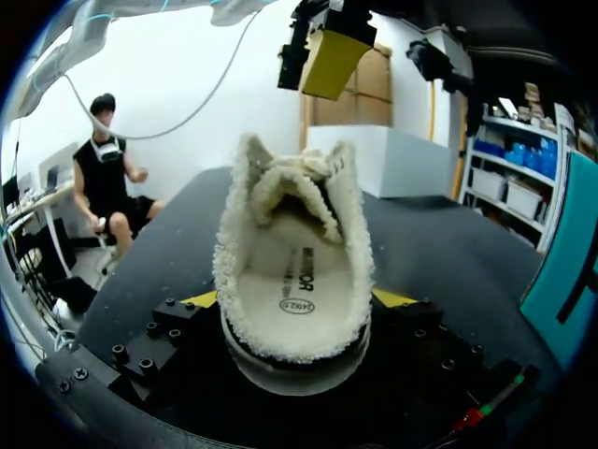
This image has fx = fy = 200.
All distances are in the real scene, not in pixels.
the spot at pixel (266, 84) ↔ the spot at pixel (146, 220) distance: 1324 mm
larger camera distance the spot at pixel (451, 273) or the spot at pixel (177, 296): the spot at pixel (451, 273)
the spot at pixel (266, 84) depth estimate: 1234 mm
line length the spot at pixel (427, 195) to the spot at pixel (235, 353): 521 mm
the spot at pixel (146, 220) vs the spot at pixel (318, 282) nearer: the spot at pixel (318, 282)
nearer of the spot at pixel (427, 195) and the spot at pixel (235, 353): the spot at pixel (235, 353)
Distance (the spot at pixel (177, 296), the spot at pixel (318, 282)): 102 mm
